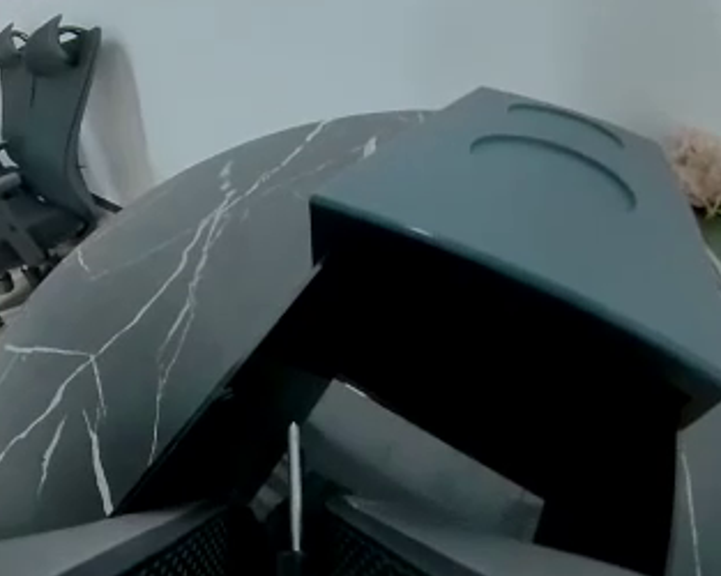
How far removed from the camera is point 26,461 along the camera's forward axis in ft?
0.31

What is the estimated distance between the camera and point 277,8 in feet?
1.72

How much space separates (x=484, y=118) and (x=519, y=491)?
0.642ft

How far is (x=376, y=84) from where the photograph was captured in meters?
0.55

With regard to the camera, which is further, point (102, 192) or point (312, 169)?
point (102, 192)

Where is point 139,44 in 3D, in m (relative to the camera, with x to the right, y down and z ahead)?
(-0.546, -0.672, 0.716)

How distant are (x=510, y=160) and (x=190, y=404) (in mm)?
180

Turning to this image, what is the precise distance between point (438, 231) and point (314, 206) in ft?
0.14

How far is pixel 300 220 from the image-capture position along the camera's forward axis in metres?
0.23

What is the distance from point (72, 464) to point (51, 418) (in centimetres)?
2.9

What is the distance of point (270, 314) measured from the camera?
0.17 metres

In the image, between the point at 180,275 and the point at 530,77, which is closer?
the point at 180,275

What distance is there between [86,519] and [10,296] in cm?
140.8

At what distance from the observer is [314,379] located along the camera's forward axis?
13.5 cm

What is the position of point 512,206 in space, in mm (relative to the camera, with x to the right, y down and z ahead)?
(56, -30, 127)

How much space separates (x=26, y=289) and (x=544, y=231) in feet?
4.74

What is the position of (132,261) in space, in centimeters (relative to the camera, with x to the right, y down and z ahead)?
(-14.5, -2.0, 19.3)

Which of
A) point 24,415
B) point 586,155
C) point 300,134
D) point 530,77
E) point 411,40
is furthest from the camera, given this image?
point 411,40

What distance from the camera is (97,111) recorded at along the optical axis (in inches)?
38.08

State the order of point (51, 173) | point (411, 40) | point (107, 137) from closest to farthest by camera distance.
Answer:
point (411, 40)
point (51, 173)
point (107, 137)

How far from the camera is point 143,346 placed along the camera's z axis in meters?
0.15

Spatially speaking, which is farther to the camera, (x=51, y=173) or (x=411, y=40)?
(x=51, y=173)

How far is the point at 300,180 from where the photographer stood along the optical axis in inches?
10.83
